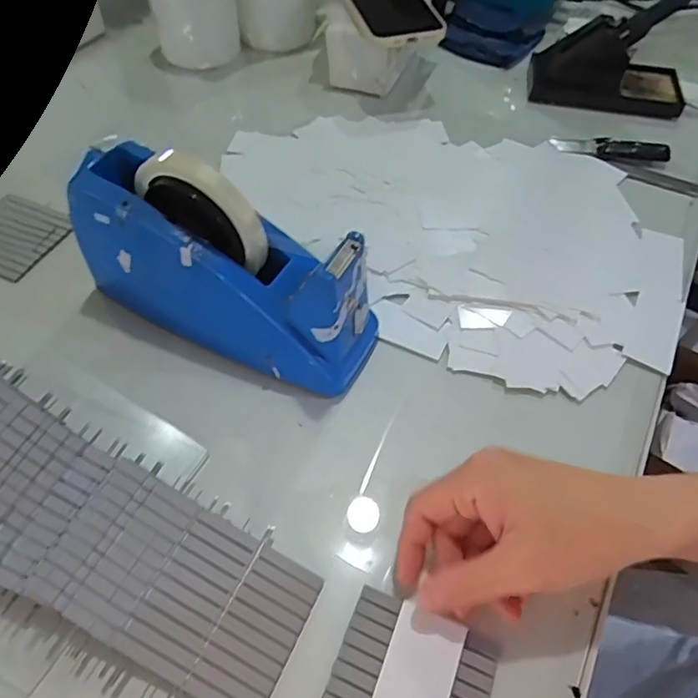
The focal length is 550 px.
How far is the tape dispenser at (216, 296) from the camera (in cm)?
36.7
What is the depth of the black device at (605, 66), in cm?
59.5
